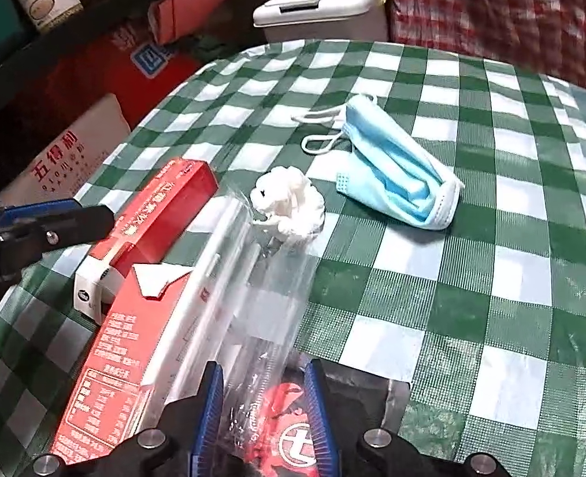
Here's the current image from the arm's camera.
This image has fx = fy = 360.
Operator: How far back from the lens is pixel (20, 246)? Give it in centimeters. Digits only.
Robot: 11.0
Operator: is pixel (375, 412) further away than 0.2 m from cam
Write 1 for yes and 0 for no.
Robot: 0
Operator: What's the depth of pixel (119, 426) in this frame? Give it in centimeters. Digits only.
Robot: 9.6
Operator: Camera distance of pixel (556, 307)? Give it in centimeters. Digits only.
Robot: 13.5
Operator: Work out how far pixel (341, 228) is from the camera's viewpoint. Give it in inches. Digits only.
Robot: 7.7
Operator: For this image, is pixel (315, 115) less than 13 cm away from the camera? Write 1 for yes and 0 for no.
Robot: 0
